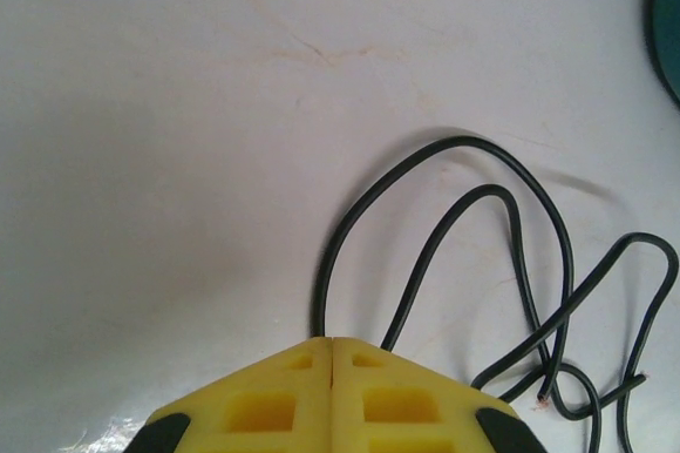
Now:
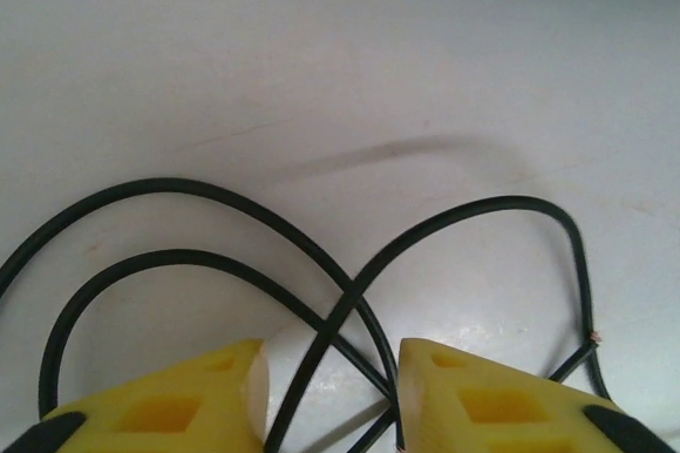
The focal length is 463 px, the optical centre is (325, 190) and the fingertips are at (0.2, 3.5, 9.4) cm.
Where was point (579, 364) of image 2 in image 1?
[612, 401]
